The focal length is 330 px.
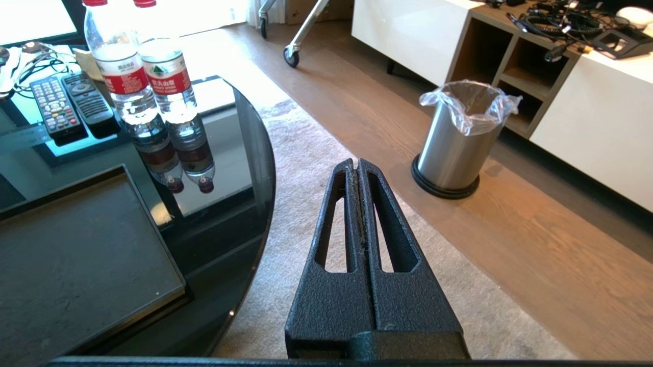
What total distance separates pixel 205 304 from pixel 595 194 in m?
1.278

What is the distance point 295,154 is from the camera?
3.912ft

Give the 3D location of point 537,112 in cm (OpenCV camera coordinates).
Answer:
(68.0, -25.0, 105.4)

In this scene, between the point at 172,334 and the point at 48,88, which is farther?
the point at 48,88

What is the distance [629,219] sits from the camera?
1040 mm

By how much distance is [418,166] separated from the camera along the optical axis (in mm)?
1136

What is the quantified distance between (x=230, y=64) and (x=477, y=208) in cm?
129.0

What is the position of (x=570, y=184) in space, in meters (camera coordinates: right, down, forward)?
(0.842, -0.022, 1.133)

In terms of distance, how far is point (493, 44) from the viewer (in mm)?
1267

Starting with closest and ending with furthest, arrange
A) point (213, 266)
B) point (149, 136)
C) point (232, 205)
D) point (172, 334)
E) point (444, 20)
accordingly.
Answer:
point (172, 334)
point (213, 266)
point (232, 205)
point (149, 136)
point (444, 20)

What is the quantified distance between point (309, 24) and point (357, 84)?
1.134ft

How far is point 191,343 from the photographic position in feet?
1.111

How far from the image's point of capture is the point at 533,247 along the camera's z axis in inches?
37.88

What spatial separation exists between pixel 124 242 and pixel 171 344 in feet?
0.500

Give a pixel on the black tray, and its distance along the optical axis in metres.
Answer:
(86,255), 0.400 metres

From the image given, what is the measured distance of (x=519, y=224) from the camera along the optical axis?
3.338ft

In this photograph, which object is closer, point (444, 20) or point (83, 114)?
point (83, 114)

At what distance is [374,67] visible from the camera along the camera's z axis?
5.387 ft
